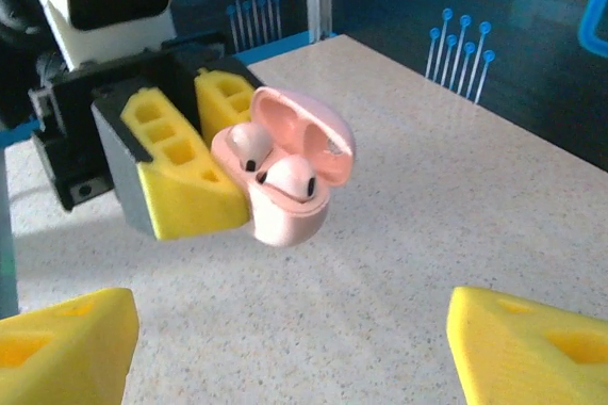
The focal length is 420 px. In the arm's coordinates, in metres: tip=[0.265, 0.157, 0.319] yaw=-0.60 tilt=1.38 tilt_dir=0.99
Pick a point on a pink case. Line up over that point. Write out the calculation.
Pink case: at (306, 128)
Where the gripper would land: below the picture
Error right in the picture ≈ 0.005 m
Error up in the picture ≈ 0.065 m
Picture right, in the arm's axes = (cos(yaw), sin(yaw)) = (cos(-0.60), sin(-0.60)) = (0.825, -0.565)
Picture up, in the arm's axes = (-sin(yaw), cos(yaw)) = (0.565, 0.825)
Move = error right × picture right + error up × picture up = 0.005 × (0.825, -0.565) + 0.065 × (0.565, 0.825) = (0.041, 0.051) m
Target = tip + move = (0.265, 0.157) + (0.041, 0.051) = (0.306, 0.208) m
Length of the move = √(0.041² + 0.051²) = 0.065 m
Lined up before the move (within 0.02 m)? 0.065 ≥ 0.02, so no
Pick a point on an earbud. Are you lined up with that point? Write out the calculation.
Earbud: at (248, 139)
Where the gripper would land: below the picture
Error right in the picture ≈ -0.014 m
Error up in the picture ≈ 0.061 m
Picture right, in the arm's axes = (cos(yaw), sin(yaw)) = (cos(-0.60), sin(-0.60)) = (0.825, -0.565)
Picture up, in the arm's axes = (-sin(yaw), cos(yaw)) = (0.565, 0.825)
Move = error right × picture right + error up × picture up = -0.014 × (0.825, -0.565) + 0.061 × (0.565, 0.825) = (0.023, 0.058) m
Target = tip + move = (0.265, 0.157) + (0.023, 0.058) = (0.288, 0.215) m
Length of the move = √(0.023² + 0.058²) = 0.062 m
Lined up (within 0.02 m)? 0.062 ≥ 0.02, so no
